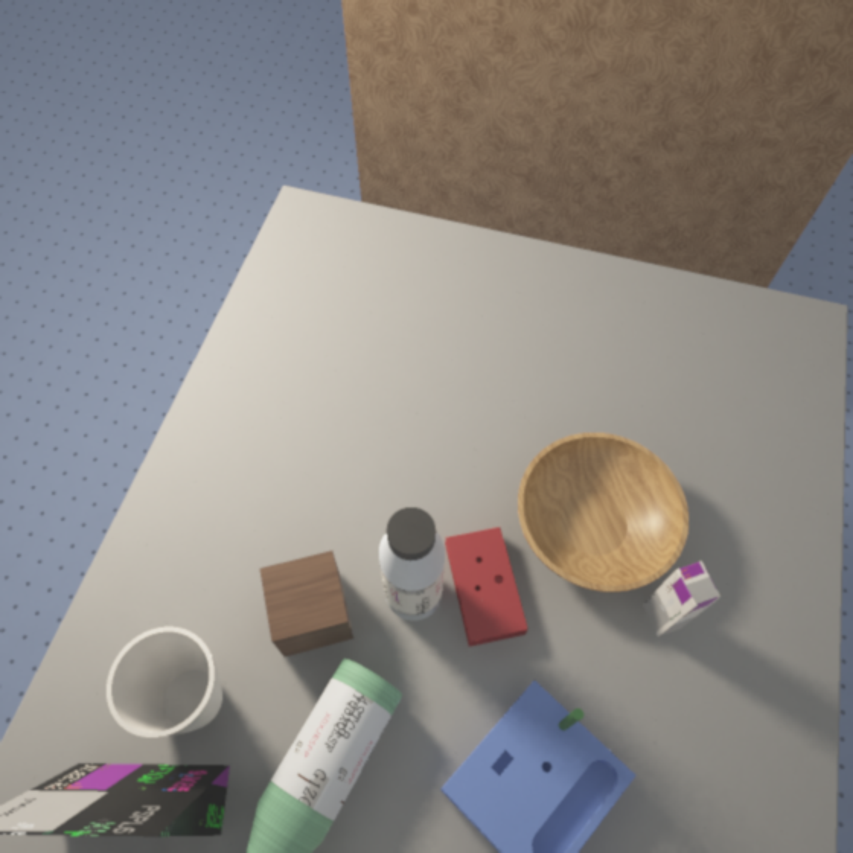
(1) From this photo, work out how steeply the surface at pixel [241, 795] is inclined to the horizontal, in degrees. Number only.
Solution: 0
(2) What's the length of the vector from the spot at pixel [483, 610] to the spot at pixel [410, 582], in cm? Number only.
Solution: 9
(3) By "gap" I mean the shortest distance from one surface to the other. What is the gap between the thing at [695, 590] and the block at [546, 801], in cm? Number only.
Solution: 9
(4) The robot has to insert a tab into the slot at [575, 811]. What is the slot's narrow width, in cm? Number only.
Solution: 2
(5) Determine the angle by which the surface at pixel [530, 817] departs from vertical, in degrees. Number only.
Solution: 90
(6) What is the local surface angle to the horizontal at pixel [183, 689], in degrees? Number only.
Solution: 0
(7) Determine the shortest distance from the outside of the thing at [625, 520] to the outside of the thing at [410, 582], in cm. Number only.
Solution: 7
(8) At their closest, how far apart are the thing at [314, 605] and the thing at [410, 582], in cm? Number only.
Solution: 3
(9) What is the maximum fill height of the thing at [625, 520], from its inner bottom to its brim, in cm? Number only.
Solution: 3
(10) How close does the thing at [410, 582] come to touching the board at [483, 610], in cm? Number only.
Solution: 1
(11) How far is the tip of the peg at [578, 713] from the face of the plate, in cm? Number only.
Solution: 6
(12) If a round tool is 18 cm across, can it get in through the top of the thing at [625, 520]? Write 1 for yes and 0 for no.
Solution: 0
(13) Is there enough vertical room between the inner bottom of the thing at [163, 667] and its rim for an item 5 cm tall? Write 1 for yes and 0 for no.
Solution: 1
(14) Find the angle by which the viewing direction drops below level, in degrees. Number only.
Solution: 62
